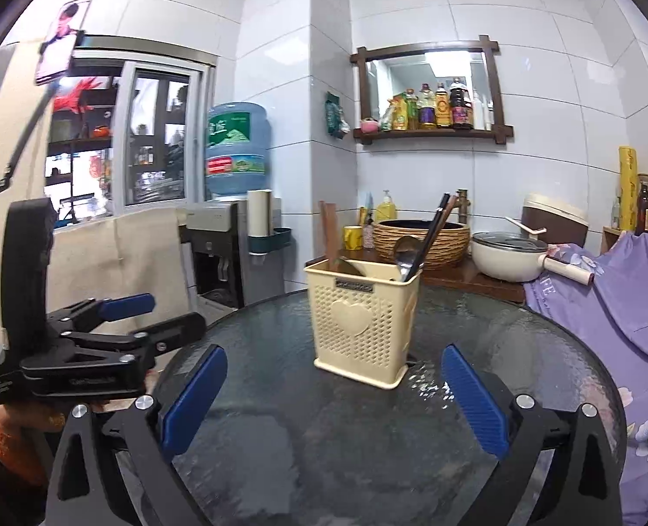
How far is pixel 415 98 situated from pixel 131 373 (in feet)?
4.370

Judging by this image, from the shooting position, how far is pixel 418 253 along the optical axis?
1.031 ft

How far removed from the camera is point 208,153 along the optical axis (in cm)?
96.0

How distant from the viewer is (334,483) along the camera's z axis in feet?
0.625

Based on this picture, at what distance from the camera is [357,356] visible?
13.66 inches

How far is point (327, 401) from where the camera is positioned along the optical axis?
12.44 inches

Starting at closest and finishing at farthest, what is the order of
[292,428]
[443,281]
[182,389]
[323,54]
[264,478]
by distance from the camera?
[182,389]
[264,478]
[292,428]
[443,281]
[323,54]

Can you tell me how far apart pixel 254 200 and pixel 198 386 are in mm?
889

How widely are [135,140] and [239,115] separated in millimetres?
490

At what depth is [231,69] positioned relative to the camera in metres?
1.108

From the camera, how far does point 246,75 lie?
1090 mm

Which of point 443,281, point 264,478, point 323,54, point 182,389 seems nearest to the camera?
point 182,389

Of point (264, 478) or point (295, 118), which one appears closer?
point (264, 478)

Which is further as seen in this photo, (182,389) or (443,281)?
(443,281)

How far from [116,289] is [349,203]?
1.136m

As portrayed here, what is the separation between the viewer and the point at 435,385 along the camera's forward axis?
0.324m

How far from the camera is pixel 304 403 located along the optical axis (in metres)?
0.311

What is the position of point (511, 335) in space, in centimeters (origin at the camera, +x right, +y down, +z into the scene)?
(36.8, 14.2, 42.1)

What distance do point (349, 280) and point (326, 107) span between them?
999 millimetres

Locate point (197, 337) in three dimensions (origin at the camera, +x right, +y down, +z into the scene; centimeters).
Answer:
(-8.3, 4.8, 15.7)

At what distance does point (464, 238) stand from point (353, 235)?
52.4 centimetres

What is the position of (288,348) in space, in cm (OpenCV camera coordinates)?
(-6.2, 14.8, 44.9)

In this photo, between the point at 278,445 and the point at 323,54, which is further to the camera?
the point at 323,54
